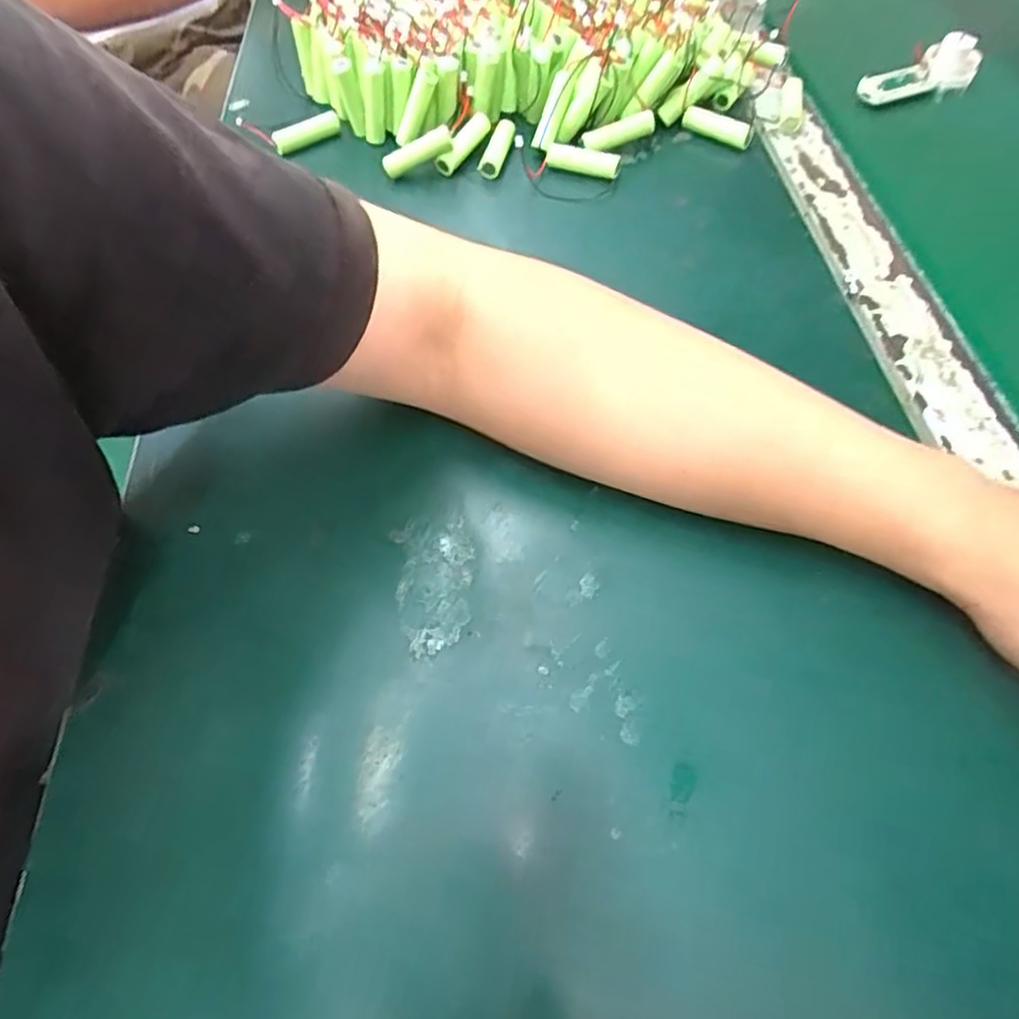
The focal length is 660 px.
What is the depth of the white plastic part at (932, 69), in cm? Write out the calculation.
Edge pixels: (860, 102), (978, 41)
Actual size ≈ 10.1 cm
Size in the image = √((978 - 860)² + (102 - 41)²) = 133 px
Distance = focal length × actual size / size in the image = 660 × 10.1 / 133 = 50.1 cm
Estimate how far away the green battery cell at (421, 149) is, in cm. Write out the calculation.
Edge pixels: (384, 171), (451, 134)
Actual size ≈ 5.2 cm
Size in the image = √((451 - 384)² + (171 - 134)²) = 77 px
Distance = focal length × actual size / size in the image = 660 × 5.2 / 77 = 44.6 cm
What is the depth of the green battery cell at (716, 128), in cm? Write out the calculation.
Edge pixels: (682, 116), (750, 139)
Actual size ≈ 5.1 cm
Size in the image = √((750 - 682)² + (139 - 116)²) = 72 px
Distance = focal length × actual size / size in the image = 660 × 5.1 / 72 = 46.7 cm
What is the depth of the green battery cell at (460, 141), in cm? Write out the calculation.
Edge pixels: (488, 117), (438, 171)
Actual size ≈ 5.1 cm
Size in the image = √((488 - 438)² + (171 - 117)²) = 74 px
Distance = focal length × actual size / size in the image = 660 × 5.1 / 74 = 45.5 cm
